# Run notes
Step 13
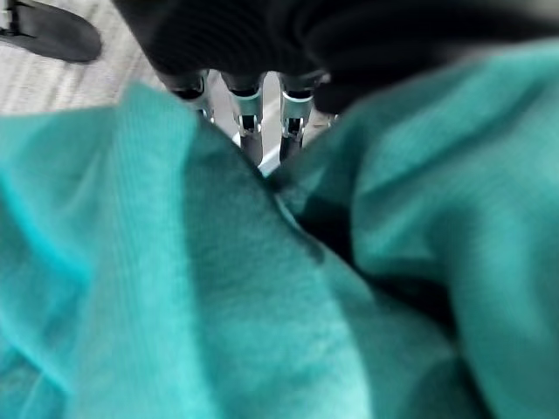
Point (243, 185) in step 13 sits 6.7cm from the camera.
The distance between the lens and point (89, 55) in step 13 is 42.2cm.
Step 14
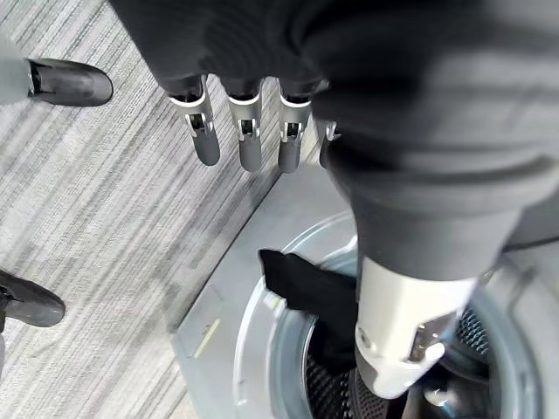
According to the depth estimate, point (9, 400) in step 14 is 50.6cm from the camera.
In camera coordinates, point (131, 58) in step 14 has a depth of 46.1cm.
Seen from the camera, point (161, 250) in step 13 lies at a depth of 5.7cm.
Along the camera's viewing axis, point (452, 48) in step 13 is 4.0cm out.
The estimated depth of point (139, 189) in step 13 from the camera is 5.8cm.
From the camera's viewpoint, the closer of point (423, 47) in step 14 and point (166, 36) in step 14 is point (423, 47) in step 14.
